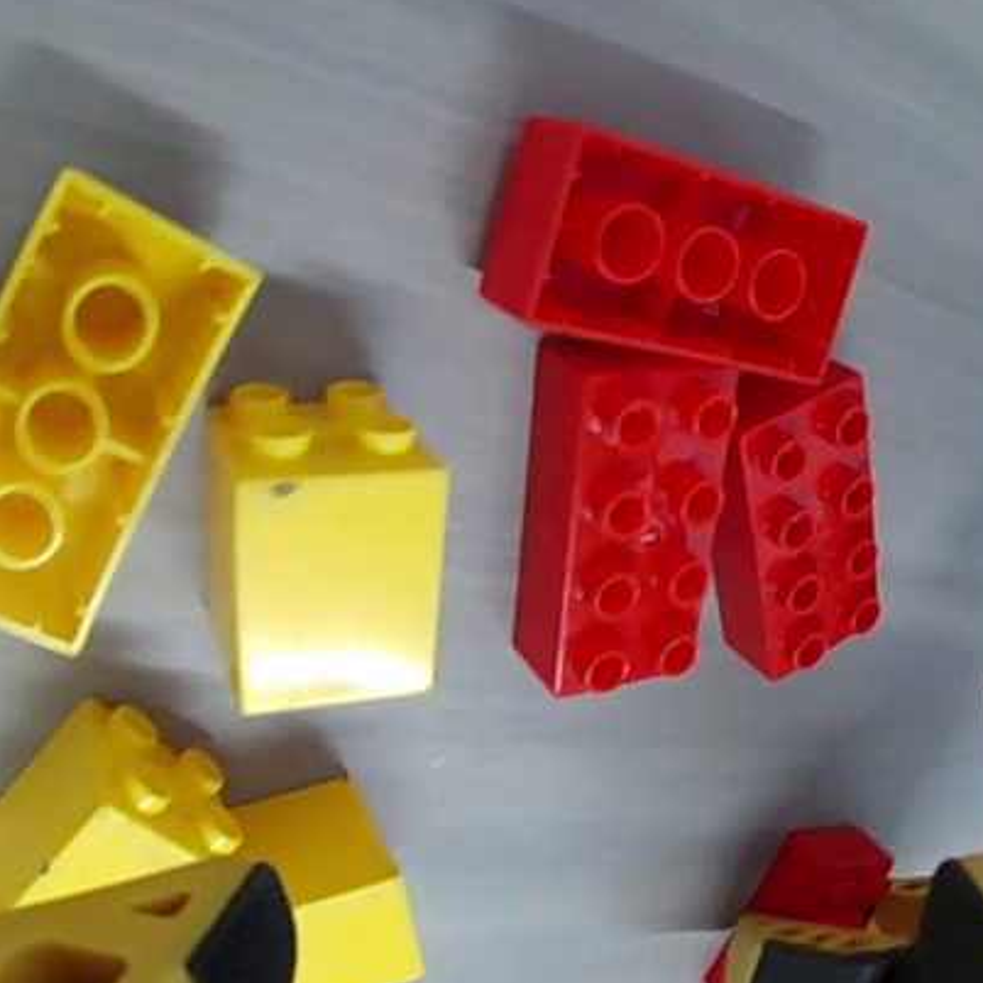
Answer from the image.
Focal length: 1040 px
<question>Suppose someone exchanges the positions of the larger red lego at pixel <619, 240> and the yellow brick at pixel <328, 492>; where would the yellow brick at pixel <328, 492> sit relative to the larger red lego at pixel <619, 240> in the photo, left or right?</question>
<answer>Right.</answer>
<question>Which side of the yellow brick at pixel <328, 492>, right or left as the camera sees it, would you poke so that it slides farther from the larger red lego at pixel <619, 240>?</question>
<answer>Right.</answer>
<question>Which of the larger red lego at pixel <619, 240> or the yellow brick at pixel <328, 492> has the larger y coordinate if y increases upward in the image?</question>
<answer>The larger red lego.</answer>
